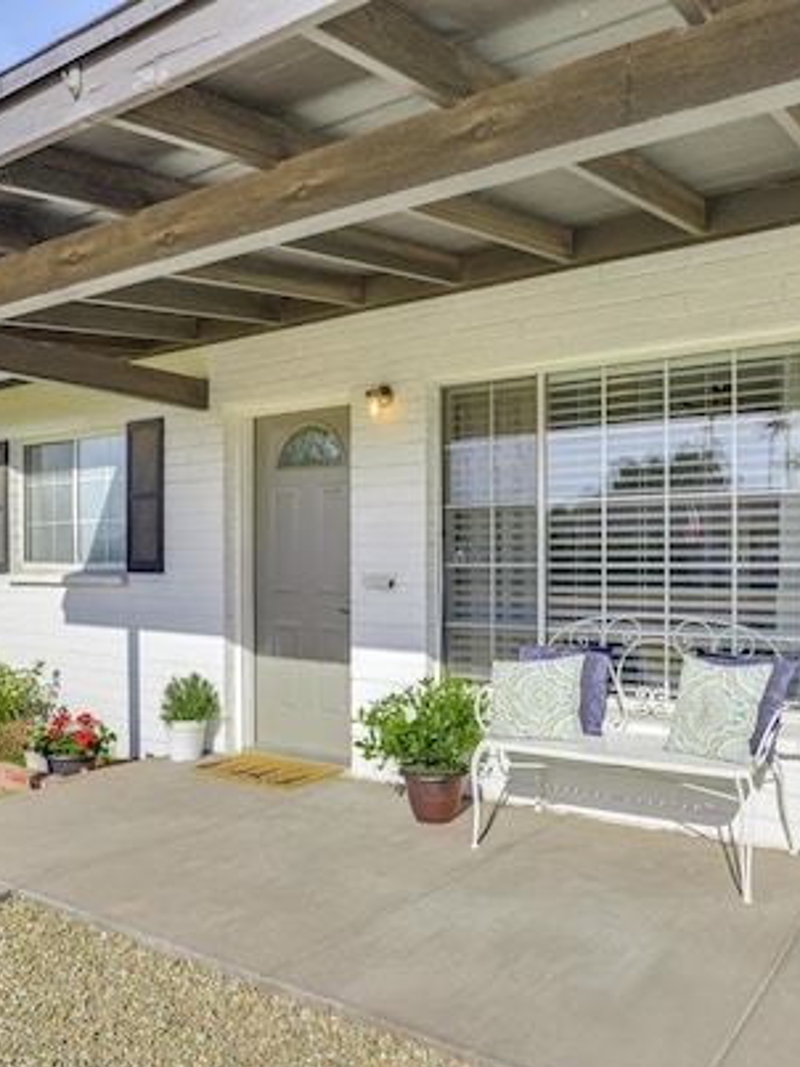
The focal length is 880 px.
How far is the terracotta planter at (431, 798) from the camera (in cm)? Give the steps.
Edge pixels: (405, 793), (465, 793)
True span ≈ 28.1 cm
Span in the image = 465 - 405 = 60 px
Depth = focal length * true span / span in the image = 880 * 28.1 / 60 = 412.1 cm
